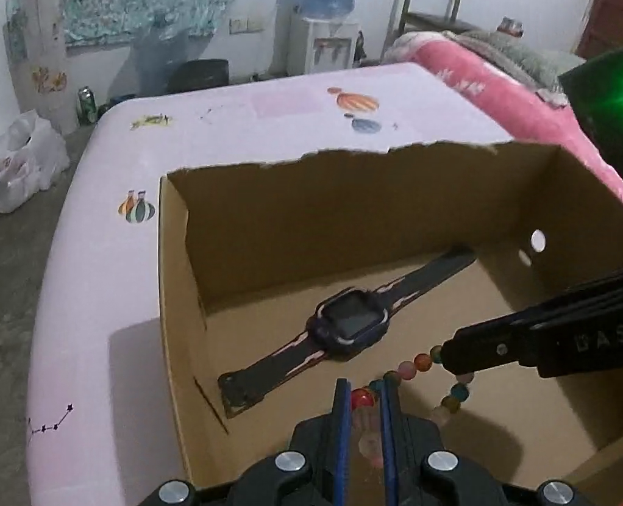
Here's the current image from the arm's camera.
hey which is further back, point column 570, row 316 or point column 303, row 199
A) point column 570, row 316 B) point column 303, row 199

B)

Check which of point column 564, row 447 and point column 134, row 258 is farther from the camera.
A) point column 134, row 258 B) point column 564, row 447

A)

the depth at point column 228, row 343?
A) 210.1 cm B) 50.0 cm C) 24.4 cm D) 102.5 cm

C)

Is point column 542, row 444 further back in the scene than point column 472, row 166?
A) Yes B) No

B)

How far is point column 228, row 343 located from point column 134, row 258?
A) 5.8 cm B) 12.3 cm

B)

